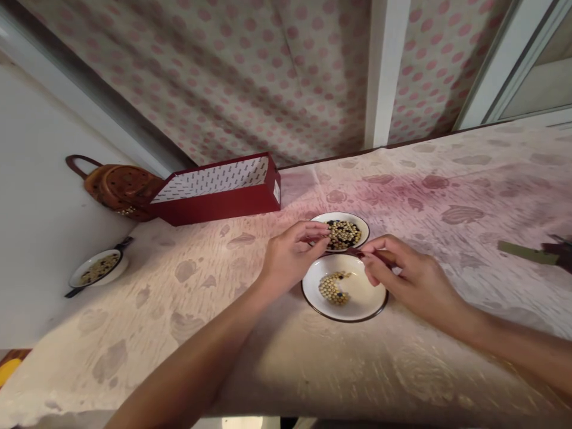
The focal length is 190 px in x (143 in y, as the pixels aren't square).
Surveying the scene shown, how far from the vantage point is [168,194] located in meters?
0.54

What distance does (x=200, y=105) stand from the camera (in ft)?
1.89

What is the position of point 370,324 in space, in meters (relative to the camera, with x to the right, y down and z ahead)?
(0.111, 0.192, 0.250)

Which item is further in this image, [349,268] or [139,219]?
[139,219]

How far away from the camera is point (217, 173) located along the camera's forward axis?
585mm

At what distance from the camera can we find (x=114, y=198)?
51.0cm

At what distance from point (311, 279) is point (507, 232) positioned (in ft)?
1.06

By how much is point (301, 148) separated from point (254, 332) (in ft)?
2.43

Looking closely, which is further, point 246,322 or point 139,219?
point 139,219

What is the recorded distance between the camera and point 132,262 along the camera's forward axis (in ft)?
1.48

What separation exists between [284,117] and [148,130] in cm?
56.6

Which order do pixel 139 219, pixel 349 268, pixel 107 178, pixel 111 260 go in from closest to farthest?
pixel 349 268, pixel 111 260, pixel 107 178, pixel 139 219

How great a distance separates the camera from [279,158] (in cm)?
75.2

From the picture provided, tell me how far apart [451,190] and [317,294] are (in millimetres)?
388

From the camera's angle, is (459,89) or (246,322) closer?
(246,322)

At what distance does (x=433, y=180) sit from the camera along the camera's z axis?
423 mm

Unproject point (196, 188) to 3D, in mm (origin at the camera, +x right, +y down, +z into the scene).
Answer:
(-308, -122, 636)

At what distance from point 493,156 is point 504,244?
1.030ft

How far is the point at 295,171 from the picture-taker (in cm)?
60.6

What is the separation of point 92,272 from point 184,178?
393 mm

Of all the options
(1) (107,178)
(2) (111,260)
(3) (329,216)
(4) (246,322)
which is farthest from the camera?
(1) (107,178)

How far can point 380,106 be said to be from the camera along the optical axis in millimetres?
500

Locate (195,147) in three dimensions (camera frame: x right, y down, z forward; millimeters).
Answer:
(-353, -346, 715)
